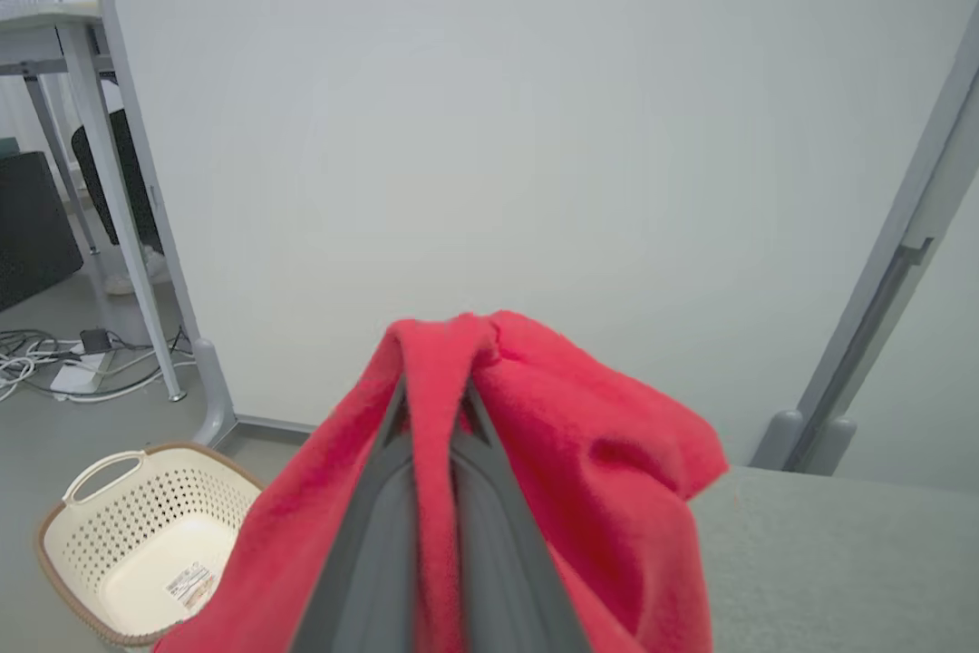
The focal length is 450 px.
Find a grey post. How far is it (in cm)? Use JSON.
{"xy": [889, 273], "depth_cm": 53.8}
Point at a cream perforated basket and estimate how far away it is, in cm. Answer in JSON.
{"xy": [173, 504], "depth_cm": 73.1}
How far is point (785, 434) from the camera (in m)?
0.657
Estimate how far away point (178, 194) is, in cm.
68.1
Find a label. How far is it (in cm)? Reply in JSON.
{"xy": [189, 586], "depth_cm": 66.0}
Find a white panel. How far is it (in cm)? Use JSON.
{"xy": [499, 181], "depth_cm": 57.5}
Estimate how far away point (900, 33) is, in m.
0.419
